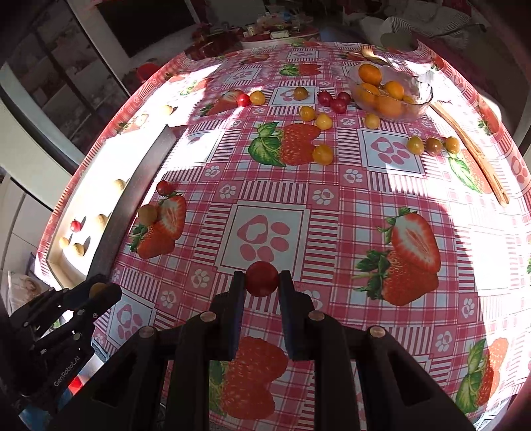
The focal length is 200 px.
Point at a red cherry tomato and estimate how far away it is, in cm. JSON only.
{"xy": [261, 278], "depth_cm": 11.2}
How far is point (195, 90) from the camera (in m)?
0.38
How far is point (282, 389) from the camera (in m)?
0.12
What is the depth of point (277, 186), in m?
0.20
